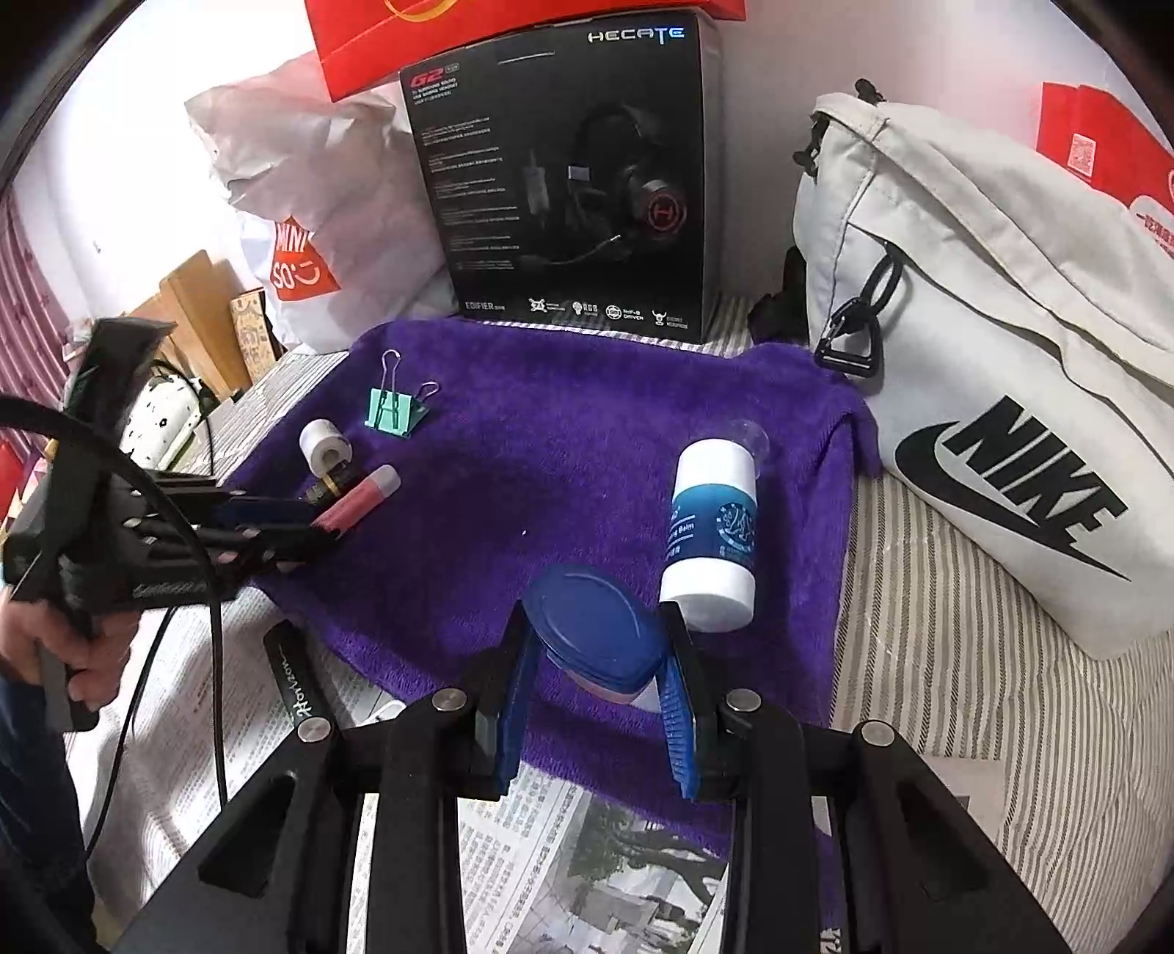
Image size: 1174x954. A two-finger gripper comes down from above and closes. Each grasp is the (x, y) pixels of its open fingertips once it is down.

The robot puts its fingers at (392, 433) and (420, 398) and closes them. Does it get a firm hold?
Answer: Yes

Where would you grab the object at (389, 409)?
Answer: [[362, 410], [431, 418]]

